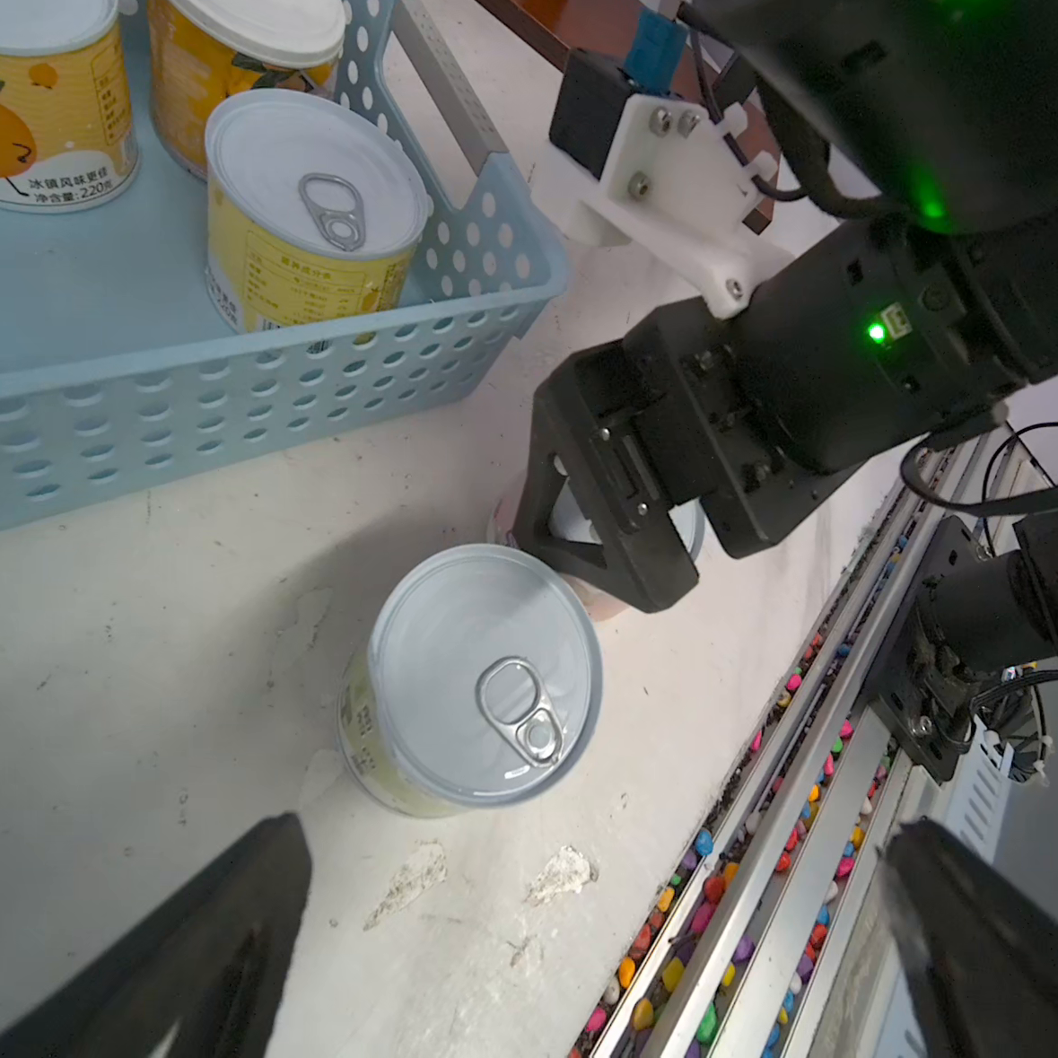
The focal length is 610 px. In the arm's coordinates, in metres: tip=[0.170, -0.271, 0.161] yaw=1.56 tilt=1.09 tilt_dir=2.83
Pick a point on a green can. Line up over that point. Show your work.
Green can: pixel (485, 676)
Going straight down, the gripper lands at: (391, 878)
Gap right in the image ≈ 0.004 m
Gap up in the image ≈ 0.049 m
Image right, in the arm's axes = (cos(yaw), sin(yaw)) = (cos(1.56), sin(1.56)) = (0.011, 1.000)
Image up, in the arm's axes = (-sin(yaw), cos(yaw)) = (-1.000, 0.011)
Move = gap right × image right + gap up × image up = 0.004 × (0.011, 1.000) + 0.049 × (-1.000, 0.011) = (-0.049, 0.005) m
Target = tip + move = (0.170, -0.271) + (-0.049, 0.005) = (0.121, -0.266) m
Distance to move = √((-0.049)² + 0.005²) = 0.049 m
Lined up already (within 0.02 m)? 0.049 ≥ 0.02, so no
